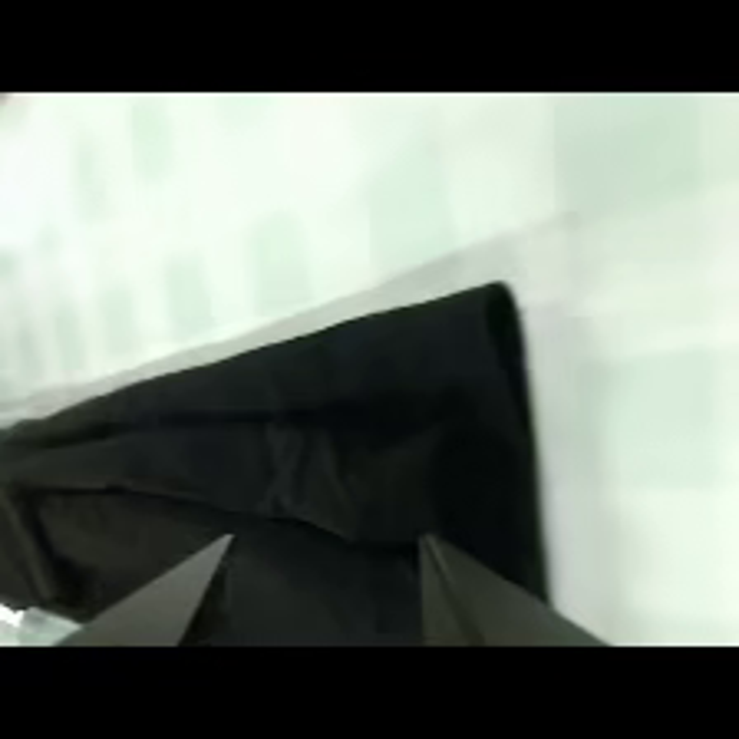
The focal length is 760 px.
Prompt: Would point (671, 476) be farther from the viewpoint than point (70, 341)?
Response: No

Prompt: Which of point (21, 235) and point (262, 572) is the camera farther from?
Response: Point (21, 235).

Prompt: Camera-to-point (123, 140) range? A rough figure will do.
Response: 39 cm from the camera.

